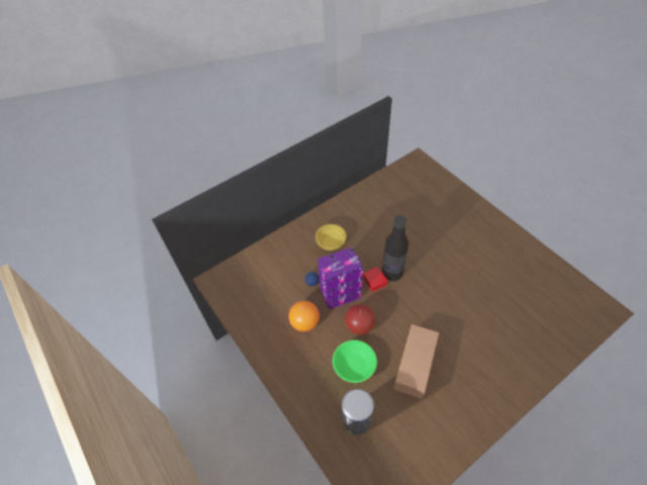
- the bowl at [354, 361] depth estimate: 1156 mm
- the surface at [316, 170] range from camera: 1606 mm
- shallower of the bottle at [395, 251] and the surface at [354, 198]: the bottle at [395, 251]
- camera range to the box at [417, 362]: 1100 mm
